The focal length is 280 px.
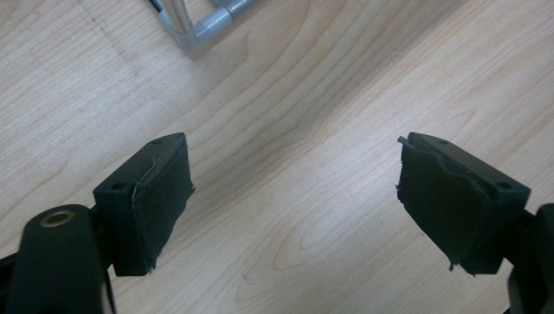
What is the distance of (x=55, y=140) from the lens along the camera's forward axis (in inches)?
6.56

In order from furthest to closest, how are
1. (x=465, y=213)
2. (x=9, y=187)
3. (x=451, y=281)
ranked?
(x=451, y=281) > (x=9, y=187) > (x=465, y=213)

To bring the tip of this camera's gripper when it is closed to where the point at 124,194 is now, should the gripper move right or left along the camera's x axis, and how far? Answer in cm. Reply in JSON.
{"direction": "left", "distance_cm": 4.1}

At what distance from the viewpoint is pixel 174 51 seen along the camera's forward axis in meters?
0.175

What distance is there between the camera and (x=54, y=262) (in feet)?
0.182

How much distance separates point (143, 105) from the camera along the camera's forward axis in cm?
17.3

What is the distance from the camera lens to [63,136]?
0.167 m

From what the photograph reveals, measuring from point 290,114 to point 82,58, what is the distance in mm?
130

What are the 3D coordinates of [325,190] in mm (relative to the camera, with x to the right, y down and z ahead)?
(32, 21, 185)

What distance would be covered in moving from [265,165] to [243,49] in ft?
0.247

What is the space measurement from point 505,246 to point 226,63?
6.39 inches

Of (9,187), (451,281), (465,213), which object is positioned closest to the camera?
(465,213)

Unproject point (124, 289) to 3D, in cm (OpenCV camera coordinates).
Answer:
(-9.2, 8.0, 16.9)

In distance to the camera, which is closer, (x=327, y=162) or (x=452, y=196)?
(x=452, y=196)

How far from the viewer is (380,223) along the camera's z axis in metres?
0.189

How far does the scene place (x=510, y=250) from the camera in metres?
0.069

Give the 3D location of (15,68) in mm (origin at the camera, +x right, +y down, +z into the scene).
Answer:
(-153, -52, 165)

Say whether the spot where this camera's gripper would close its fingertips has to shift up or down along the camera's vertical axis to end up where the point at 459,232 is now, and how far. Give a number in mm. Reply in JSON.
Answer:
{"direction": "down", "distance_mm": 25}

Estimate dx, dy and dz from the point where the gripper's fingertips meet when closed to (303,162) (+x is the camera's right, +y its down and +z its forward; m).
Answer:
(0.012, 0.008, 0.076)

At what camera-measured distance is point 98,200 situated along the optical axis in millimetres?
69

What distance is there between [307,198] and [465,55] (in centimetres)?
15.0

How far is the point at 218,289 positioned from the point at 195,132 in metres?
0.099

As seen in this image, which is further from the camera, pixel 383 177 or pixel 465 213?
pixel 383 177

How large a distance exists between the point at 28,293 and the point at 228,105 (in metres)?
0.142

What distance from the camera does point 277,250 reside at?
0.180m

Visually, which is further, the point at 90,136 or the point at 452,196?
the point at 90,136

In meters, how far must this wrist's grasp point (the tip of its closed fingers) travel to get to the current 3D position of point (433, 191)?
0.050
